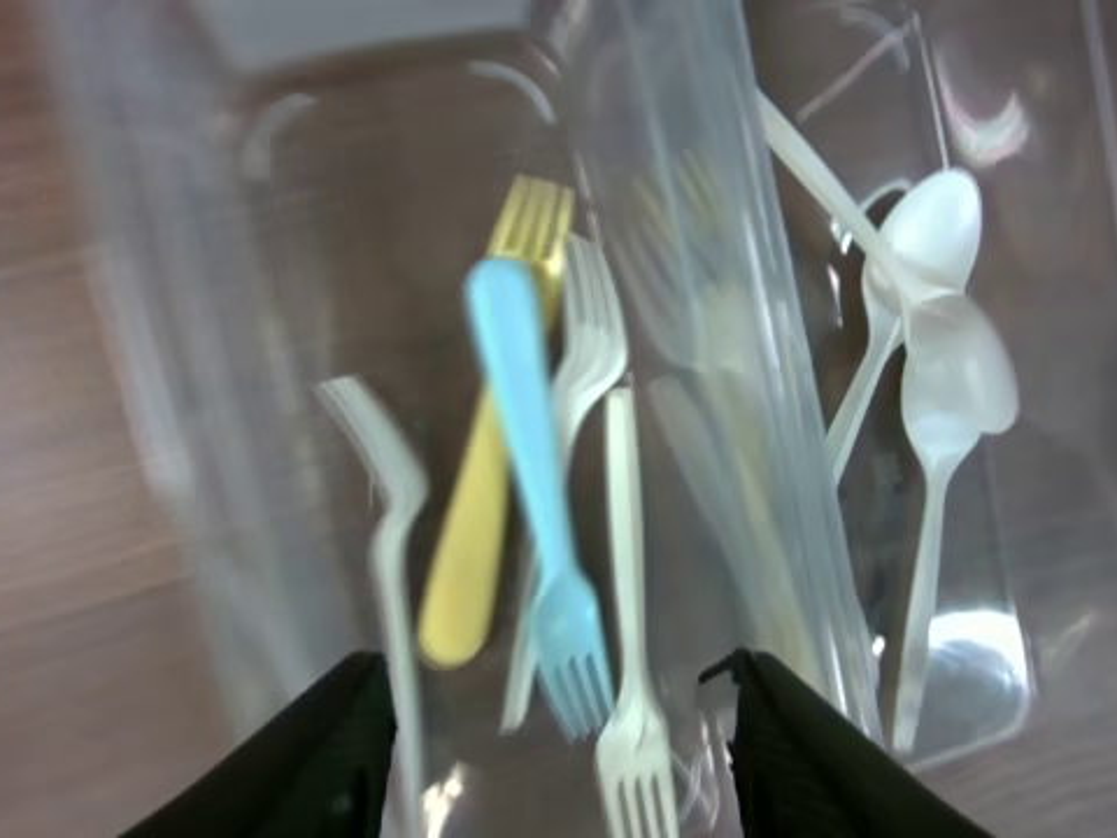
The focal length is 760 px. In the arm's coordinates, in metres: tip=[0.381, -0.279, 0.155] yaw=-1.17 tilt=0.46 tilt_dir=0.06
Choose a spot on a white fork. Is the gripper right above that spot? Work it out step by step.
White fork: pixel (596, 345)
Where the gripper would land: (487, 505)
Error right in the picture ≈ 0.038 m
Error up in the picture ≈ 0.056 m
Picture right, in the arm's axes = (cos(yaw), sin(yaw)) = (cos(-1.17), sin(-1.17)) = (0.390, -0.921)
Picture up, in the arm's axes = (-sin(yaw), cos(yaw)) = (0.921, 0.390)
Move = error right × picture right + error up × picture up = 0.038 × (0.390, -0.921) + 0.056 × (0.921, 0.390) = (0.066, -0.013) m
Goal = tip + move = (0.381, -0.279) + (0.066, -0.013) = (0.447, -0.292) m
Distance to move = √(0.066² + (-0.013)²) = 0.067 m
Lined up (within 0.02 m)? 0.067 ≥ 0.02, so no
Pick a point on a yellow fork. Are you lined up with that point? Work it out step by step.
Yellow fork: pixel (534, 224)
Where the gripper would land: (487, 505)
Error right in the picture ≈ 0.015 m
Error up in the picture ≈ 0.097 m
Picture right, in the arm's axes = (cos(yaw), sin(yaw)) = (cos(-1.17), sin(-1.17)) = (0.390, -0.921)
Picture up, in the arm's axes = (-sin(yaw), cos(yaw)) = (0.921, 0.390)
Move = error right × picture right + error up × picture up = 0.015 × (0.390, -0.921) + 0.097 × (0.921, 0.390) = (0.095, 0.024) m
Goal = tip + move = (0.381, -0.279) + (0.095, 0.024) = (0.476, -0.255) m
Distance to move = √(0.095² + 0.024²) = 0.098 m
Lined up (within 0.02 m)? 0.098 ≥ 0.02, so no
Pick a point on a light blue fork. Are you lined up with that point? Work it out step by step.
Light blue fork: pixel (503, 287)
Where the gripper would land: (487, 505)
Error right in the picture ≈ 0.004 m
Error up in the picture ≈ 0.074 m
Picture right, in the arm's axes = (cos(yaw), sin(yaw)) = (cos(-1.17), sin(-1.17)) = (0.390, -0.921)
Picture up, in the arm's axes = (-sin(yaw), cos(yaw)) = (0.921, 0.390)
Move = error right × picture right + error up × picture up = 0.004 × (0.390, -0.921) + 0.074 × (0.921, 0.390) = (0.070, 0.025) m
Goal = tip + move = (0.381, -0.279) + (0.070, 0.025) = (0.451, -0.254) m
Distance to move = √(0.070² + 0.025²) = 0.074 m
Lined up (within 0.02 m)? 0.074 ≥ 0.02, so no
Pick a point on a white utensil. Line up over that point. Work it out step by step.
White utensil: pixel (631, 755)
Where the gripper would land: (487, 505)
Error right in the picture ≈ 0.053 m
Error up in the picture ≈ -0.093 m
Picture right, in the arm's axes = (cos(yaw), sin(yaw)) = (cos(-1.17), sin(-1.17)) = (0.390, -0.921)
Picture up, in the arm's axes = (-sin(yaw), cos(yaw)) = (0.921, 0.390)
Move = error right × picture right + error up × picture up = 0.053 × (0.390, -0.921) + (-0.093) × (0.921, 0.390) = (-0.065, -0.085) m
Goal = tip + move = (0.381, -0.279) + (-0.065, -0.085) = (0.316, -0.364) m
Distance to move = √((-0.065)² + (-0.085)²) = 0.107 m
Already lined up (within 0.02 m)? 0.107 ≥ 0.02, so no
